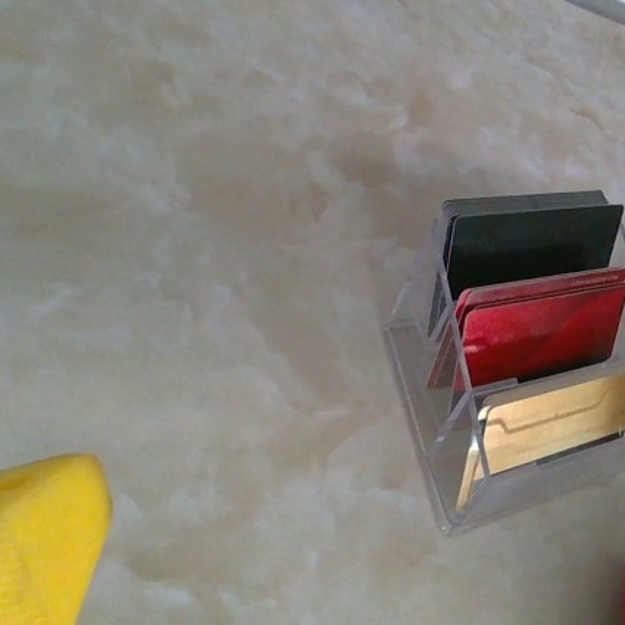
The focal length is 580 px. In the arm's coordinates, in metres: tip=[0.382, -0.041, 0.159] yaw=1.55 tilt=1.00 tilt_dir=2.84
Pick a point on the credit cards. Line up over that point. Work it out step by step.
Credit cards: at (537, 334)
Where the gripper would land: (236, 538)
Gap right in the picture ≈ 0.105 m
Gap up in the picture ≈ 0.079 m
Picture right, in the arm's axes = (cos(yaw), sin(yaw)) = (cos(1.55), sin(1.55)) = (0.021, 1.000)
Picture up, in the arm's axes = (-sin(yaw), cos(yaw)) = (-1.000, 0.021)
Move = gap right * picture right + gap up * picture up = 0.105 * (0.021, 1.000) + 0.079 * (-1.000, 0.021) = (-0.077, 0.107) m
Target = tip + move = (0.382, -0.041) + (-0.077, 0.107) = (0.305, 0.066) m
Length of the move = sqrt((-0.077)^2 + 0.107^2) = 0.132 m
Already lined up (within 0.02 m)? 0.132 >= 0.02, so no
